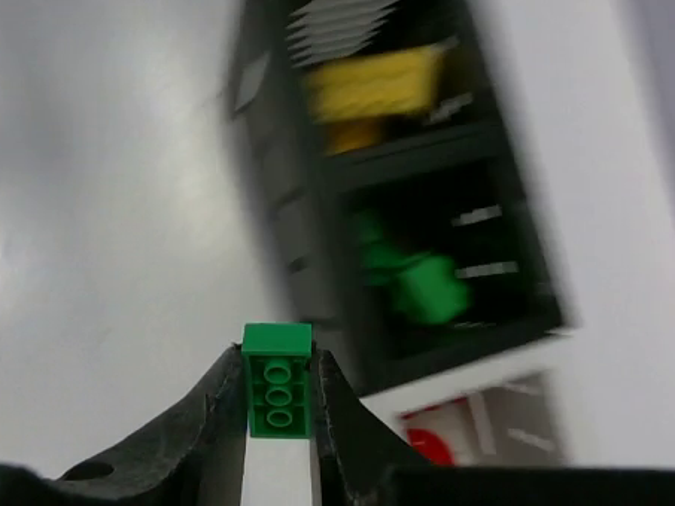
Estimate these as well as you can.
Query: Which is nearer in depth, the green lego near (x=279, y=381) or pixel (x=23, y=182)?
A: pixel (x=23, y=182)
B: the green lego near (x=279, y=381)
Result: B
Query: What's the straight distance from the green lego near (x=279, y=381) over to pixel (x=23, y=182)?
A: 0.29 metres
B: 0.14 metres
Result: A
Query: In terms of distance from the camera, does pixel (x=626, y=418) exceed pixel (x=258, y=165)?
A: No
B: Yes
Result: B
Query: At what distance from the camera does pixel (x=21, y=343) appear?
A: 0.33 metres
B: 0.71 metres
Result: A
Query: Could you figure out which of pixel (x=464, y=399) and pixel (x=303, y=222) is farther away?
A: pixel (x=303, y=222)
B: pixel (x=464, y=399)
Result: B
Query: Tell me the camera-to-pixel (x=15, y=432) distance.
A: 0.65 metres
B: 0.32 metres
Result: B
